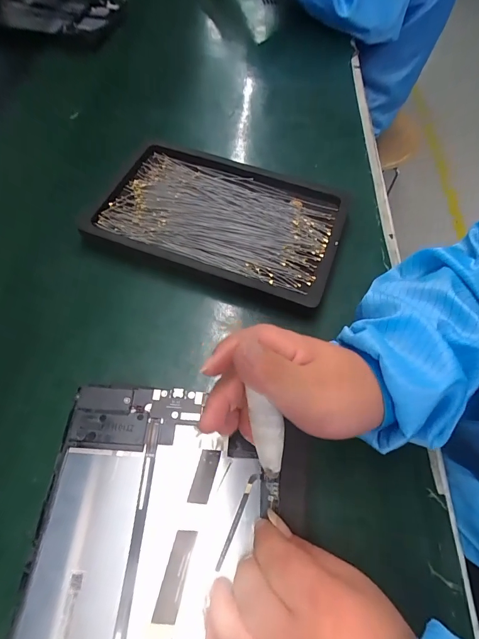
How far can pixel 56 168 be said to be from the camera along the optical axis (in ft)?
1.394

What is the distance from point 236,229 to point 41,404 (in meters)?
0.231

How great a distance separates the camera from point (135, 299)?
326 millimetres

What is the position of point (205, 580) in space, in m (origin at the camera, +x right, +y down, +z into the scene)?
(-0.020, 0.154, 0.209)

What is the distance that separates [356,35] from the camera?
0.598 meters

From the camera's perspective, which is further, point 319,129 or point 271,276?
point 319,129

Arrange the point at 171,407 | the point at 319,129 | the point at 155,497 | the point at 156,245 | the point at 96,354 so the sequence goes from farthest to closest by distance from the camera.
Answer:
1. the point at 319,129
2. the point at 156,245
3. the point at 96,354
4. the point at 171,407
5. the point at 155,497

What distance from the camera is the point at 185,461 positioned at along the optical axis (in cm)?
24.0

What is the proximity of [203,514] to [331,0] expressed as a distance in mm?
698

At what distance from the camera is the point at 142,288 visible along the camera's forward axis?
0.327 meters

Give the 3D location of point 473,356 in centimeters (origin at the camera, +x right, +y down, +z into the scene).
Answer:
(14.2, 2.2, 21.5)

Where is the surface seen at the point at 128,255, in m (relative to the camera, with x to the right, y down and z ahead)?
(-0.105, -0.061, 0.336)

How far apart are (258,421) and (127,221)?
10.09 inches

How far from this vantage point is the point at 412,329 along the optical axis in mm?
217

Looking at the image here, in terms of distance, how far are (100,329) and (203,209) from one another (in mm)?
157

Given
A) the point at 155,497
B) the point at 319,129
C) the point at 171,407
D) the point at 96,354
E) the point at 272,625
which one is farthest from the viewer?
the point at 319,129

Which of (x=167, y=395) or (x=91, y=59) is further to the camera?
(x=91, y=59)

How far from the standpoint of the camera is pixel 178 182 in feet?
1.252

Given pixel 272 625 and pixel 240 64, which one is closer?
pixel 272 625

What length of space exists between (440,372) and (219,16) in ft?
3.320

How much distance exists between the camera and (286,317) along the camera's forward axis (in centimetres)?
33.4

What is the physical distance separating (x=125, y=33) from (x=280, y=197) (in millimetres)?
552

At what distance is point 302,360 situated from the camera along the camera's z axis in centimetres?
19.3
